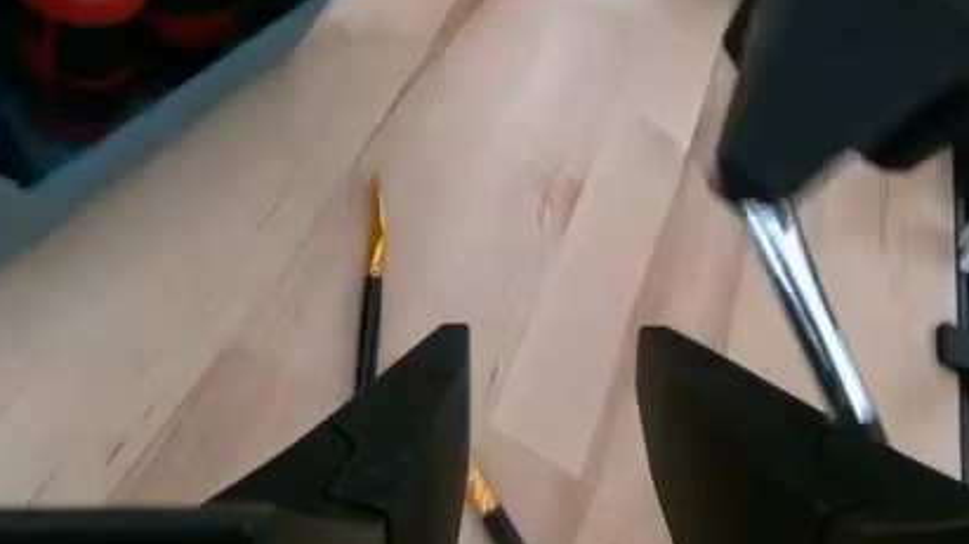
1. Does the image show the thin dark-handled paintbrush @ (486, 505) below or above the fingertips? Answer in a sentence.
The thin dark-handled paintbrush @ (486, 505) appears below the fingertips in the image.
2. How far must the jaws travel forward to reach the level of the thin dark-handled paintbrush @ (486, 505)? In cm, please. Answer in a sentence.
The along-axis distance from the fingertips to the thin dark-handled paintbrush @ (486, 505) works out to 11.6 centimeters.
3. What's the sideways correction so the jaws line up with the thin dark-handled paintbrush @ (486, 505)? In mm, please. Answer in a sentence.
The left/right displacement of the thin dark-handled paintbrush @ (486, 505) relative to the tool tip is 12 millimeters to the left.
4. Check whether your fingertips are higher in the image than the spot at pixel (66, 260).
No.
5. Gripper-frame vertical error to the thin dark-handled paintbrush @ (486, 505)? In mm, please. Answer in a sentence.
The up/down offset of the thin dark-handled paintbrush @ (486, 505) from the tool axis, in gripper coordinates, is 120 millimeters down.
